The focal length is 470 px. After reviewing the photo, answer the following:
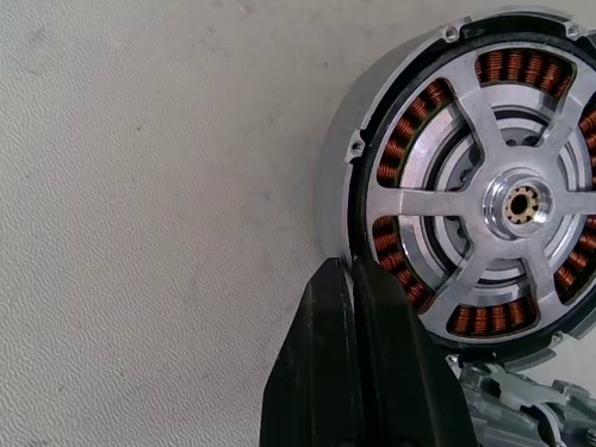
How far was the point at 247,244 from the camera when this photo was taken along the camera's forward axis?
125 mm

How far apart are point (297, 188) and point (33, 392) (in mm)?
80

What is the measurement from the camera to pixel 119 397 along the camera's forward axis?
112 mm

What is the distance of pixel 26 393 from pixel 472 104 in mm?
116

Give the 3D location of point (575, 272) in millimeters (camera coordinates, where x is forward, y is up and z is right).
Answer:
(116, -12, 68)

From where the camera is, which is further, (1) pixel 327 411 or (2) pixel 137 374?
(2) pixel 137 374

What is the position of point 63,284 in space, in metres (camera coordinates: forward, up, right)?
(0.110, -0.014, -0.055)

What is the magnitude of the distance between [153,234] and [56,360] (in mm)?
36

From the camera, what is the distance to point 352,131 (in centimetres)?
9.6

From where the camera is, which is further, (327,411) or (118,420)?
(118,420)

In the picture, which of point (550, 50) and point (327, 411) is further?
point (550, 50)

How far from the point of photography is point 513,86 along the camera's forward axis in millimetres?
102

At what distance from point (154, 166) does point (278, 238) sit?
37 millimetres

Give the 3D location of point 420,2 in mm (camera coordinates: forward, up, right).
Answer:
(150, 72, 40)

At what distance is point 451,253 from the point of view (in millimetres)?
108

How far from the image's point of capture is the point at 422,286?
0.357 feet

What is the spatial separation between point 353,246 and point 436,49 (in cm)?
4.6

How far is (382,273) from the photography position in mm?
89

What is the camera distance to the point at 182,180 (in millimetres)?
120

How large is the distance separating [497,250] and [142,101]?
0.305 feet

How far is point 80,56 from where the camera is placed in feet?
0.37
